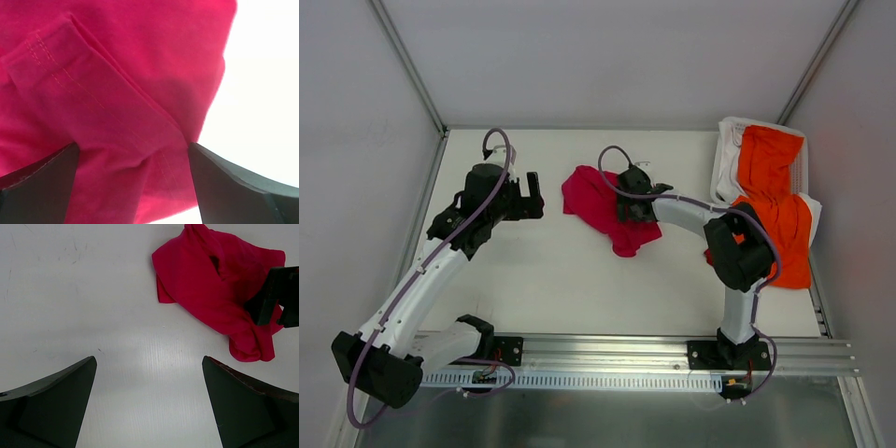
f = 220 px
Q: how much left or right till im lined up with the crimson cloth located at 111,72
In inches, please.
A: left 0.5
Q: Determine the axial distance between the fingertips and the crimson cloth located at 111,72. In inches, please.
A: 1.1
